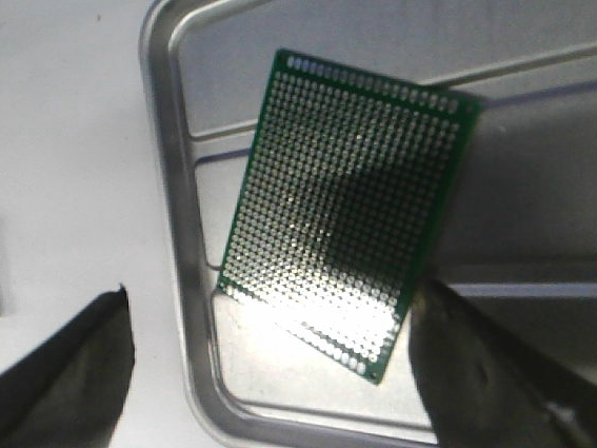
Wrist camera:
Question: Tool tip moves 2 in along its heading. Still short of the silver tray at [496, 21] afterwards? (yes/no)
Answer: No

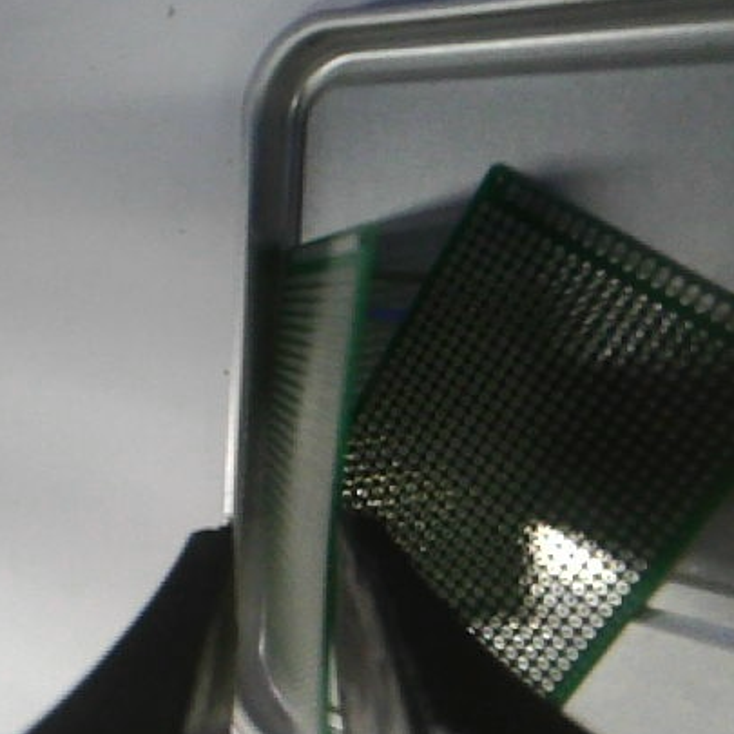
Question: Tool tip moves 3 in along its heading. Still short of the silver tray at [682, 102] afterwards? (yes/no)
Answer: No

